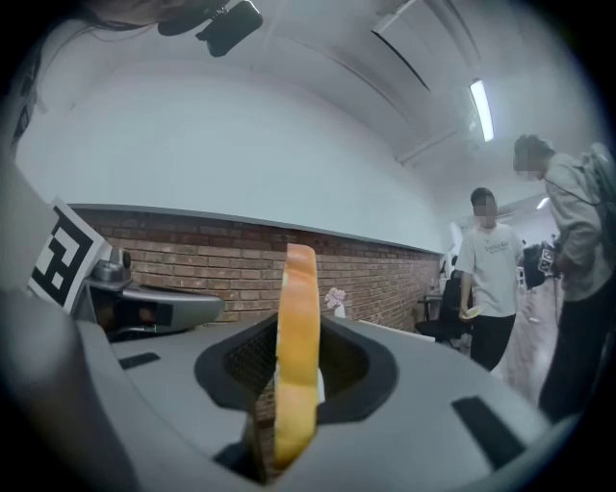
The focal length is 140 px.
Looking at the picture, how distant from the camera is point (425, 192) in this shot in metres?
2.27

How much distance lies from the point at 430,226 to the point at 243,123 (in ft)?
9.48

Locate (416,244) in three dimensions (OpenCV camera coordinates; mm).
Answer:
(1392, -4, 1557)

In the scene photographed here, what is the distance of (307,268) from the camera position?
10.0 centimetres

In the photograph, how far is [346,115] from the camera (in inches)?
55.08

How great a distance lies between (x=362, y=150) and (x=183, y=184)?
5.306ft

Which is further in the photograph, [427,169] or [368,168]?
[427,169]

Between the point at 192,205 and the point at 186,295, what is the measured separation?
0.65m

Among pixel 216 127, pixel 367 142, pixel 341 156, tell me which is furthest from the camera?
pixel 367 142

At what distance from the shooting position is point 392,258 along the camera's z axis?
4.756 feet

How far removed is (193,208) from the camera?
566 mm

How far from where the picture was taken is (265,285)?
795mm

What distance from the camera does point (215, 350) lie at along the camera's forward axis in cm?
5.2

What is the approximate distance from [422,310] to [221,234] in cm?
264.7

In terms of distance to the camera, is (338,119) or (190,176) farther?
(338,119)

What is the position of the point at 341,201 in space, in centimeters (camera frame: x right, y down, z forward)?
(26.4, -31.7, 101.2)

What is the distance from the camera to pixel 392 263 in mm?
1436
